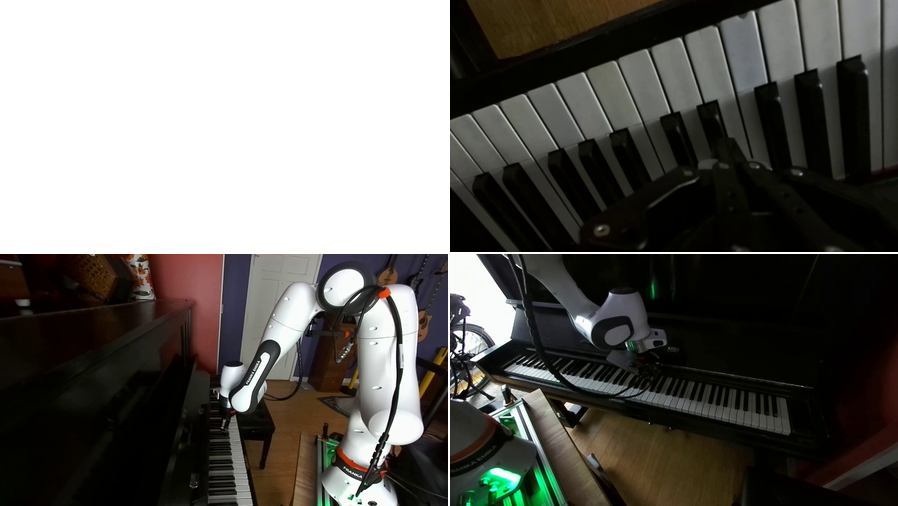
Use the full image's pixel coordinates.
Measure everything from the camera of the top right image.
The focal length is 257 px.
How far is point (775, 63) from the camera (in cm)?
16.7
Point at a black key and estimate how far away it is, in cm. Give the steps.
Pixel: (712, 117)
Edges: (703, 128), (723, 122)
Size in pixels = √((723 - 703)² + (128 - 122)²) = 21 px
Actual size ≈ 1.4 cm
Distance from the camera = focal length × actual size / size in pixels = 257 × 1.4 / 21 = 17.1 cm
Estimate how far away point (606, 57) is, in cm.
17.0
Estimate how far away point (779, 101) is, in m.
0.17
